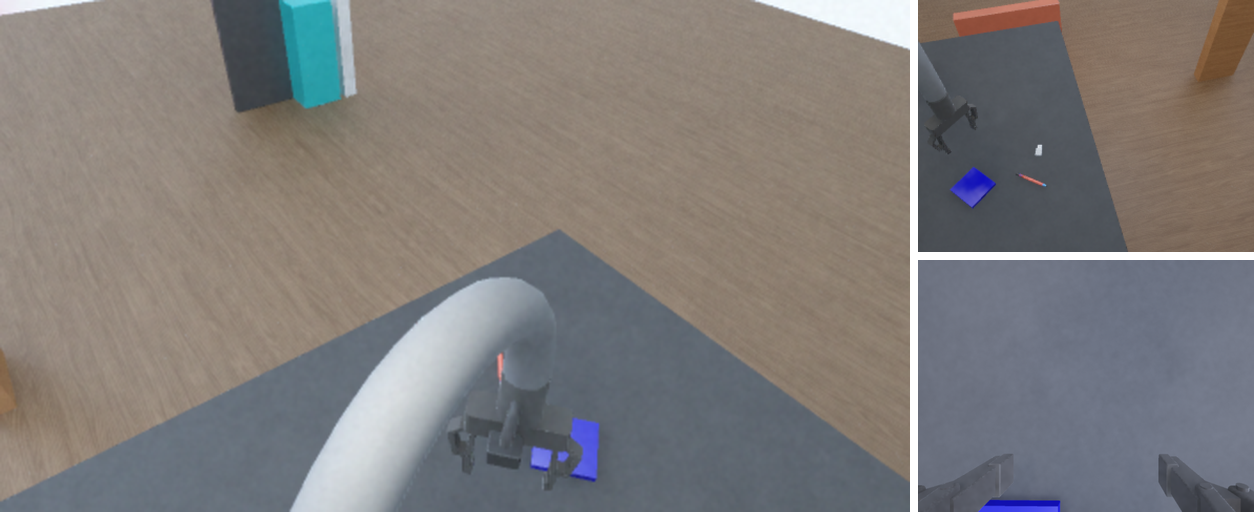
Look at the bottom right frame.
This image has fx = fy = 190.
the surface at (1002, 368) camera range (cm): 19.6
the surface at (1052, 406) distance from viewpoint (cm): 19.1
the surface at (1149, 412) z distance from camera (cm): 18.3
